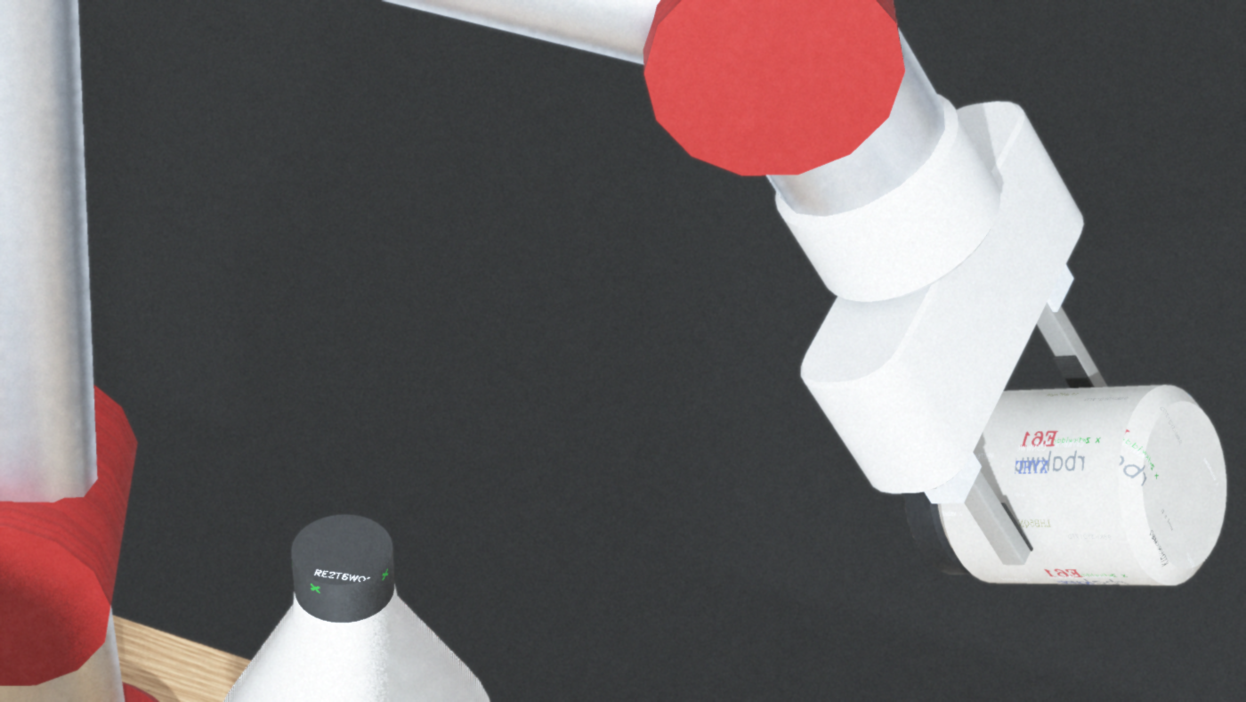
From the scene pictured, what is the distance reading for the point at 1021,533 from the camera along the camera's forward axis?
1.026 m

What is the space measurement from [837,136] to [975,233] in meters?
0.074

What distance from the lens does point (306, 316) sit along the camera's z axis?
2376 mm

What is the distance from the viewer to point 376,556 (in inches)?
33.24

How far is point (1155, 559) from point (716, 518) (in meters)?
1.192

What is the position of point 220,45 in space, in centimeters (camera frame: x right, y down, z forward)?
(-37.8, -28.6, 268.1)

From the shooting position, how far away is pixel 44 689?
1074 millimetres

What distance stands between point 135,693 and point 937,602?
1.050 m

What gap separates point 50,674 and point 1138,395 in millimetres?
409

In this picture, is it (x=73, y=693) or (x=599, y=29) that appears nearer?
(x=599, y=29)

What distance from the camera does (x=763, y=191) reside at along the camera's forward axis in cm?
251.8

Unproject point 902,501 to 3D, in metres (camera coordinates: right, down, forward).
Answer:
(0.216, 0.116, 2.214)

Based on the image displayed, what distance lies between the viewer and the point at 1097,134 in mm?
2591

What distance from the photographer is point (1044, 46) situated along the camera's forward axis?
2699 millimetres

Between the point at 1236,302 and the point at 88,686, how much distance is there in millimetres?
1514

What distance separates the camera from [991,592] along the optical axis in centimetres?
213.8

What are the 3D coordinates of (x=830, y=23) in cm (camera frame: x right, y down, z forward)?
(6.5, -10.2, 88.8)

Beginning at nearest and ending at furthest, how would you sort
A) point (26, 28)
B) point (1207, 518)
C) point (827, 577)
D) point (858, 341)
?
point (26, 28)
point (858, 341)
point (1207, 518)
point (827, 577)

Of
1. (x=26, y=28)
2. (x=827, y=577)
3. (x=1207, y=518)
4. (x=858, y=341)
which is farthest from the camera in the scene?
(x=827, y=577)

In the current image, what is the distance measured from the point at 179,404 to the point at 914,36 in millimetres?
832

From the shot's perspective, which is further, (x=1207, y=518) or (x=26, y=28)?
(x=1207, y=518)

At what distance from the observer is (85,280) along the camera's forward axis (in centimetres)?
98.3
